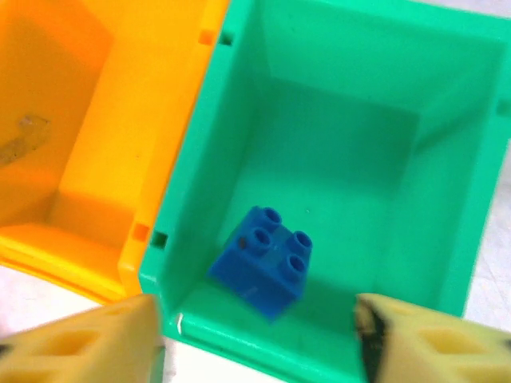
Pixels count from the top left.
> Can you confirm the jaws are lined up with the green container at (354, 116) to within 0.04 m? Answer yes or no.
No.
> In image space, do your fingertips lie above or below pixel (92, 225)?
Below.
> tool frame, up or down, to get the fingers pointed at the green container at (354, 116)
Up.
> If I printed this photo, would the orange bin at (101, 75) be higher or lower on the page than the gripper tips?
Higher.
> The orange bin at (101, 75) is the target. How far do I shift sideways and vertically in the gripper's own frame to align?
Left by 11.0 cm / up by 4.9 cm.
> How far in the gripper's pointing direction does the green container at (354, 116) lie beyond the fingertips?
12.9 cm.
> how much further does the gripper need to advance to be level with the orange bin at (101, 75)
16.9 cm.
